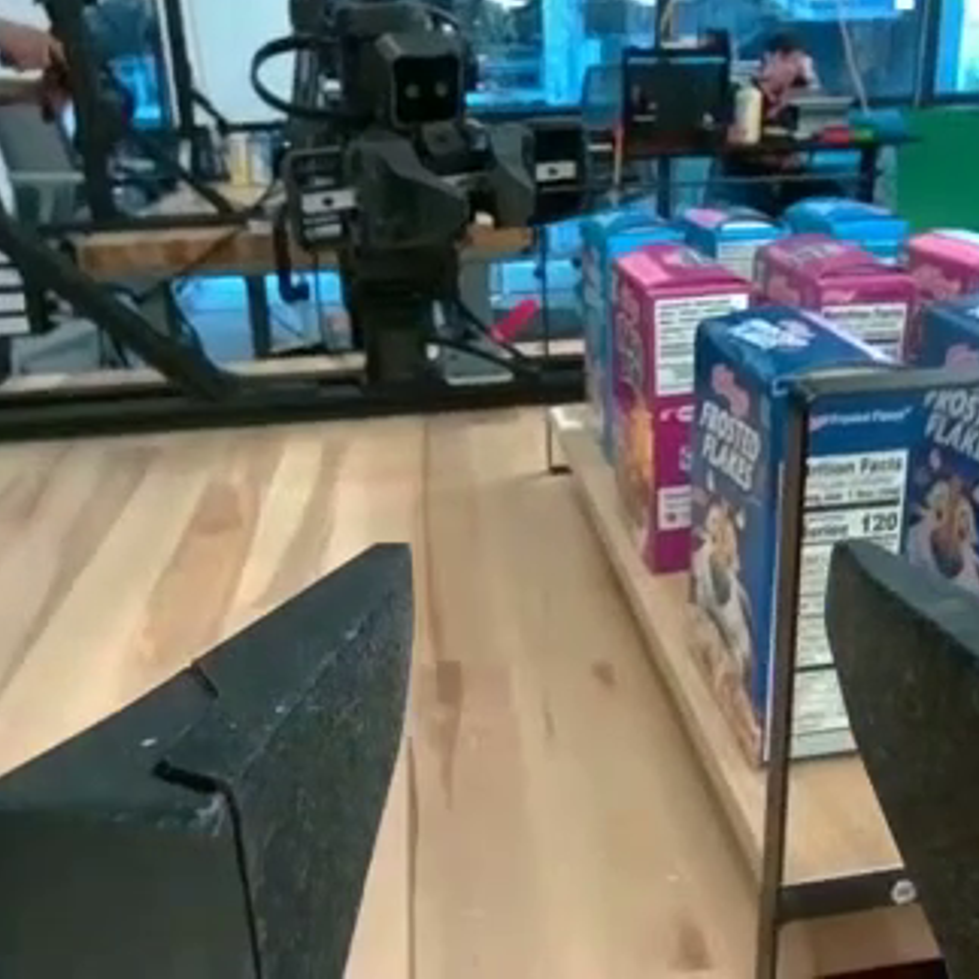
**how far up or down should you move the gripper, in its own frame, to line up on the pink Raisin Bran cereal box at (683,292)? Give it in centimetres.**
down 3.0

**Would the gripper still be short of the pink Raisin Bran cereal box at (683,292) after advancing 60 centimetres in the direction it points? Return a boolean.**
false

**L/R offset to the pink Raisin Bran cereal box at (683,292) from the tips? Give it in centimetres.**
right 4.0

